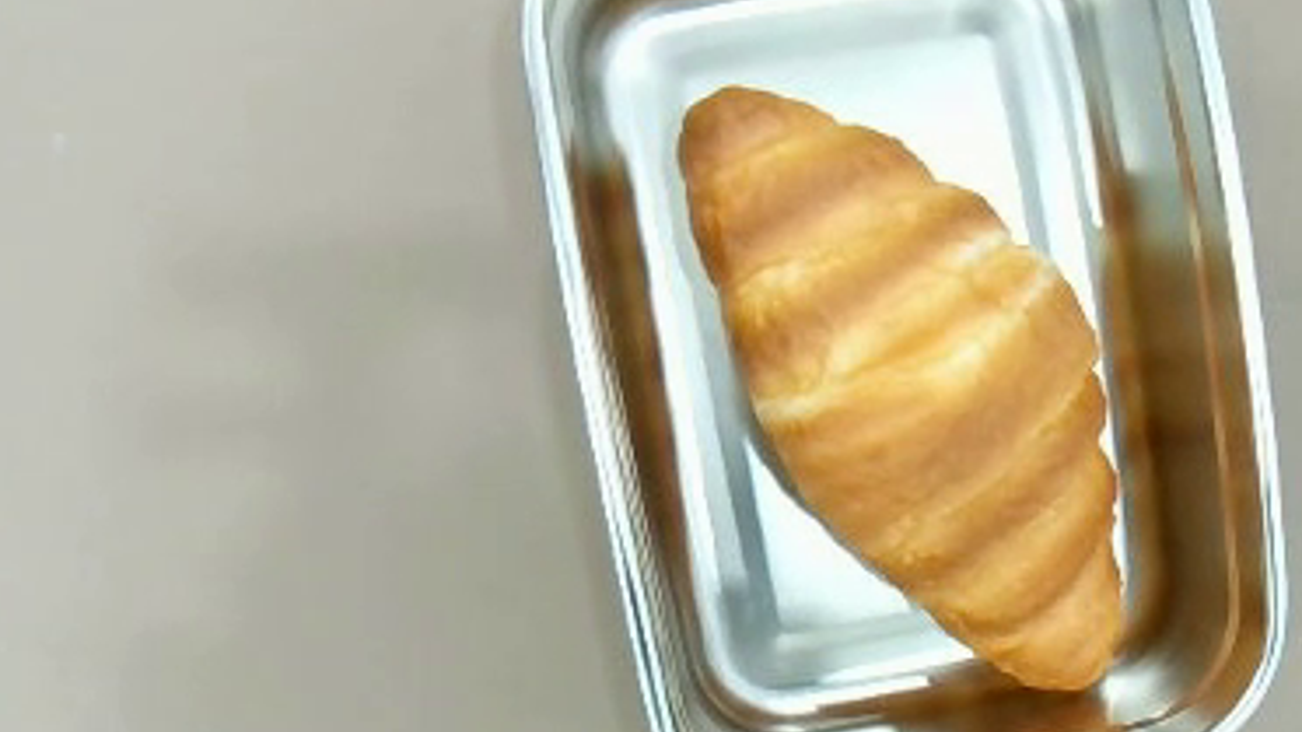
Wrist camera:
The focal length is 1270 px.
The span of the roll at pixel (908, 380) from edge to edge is 7.0 centimetres.
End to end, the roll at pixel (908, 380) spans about 13.6 centimetres.
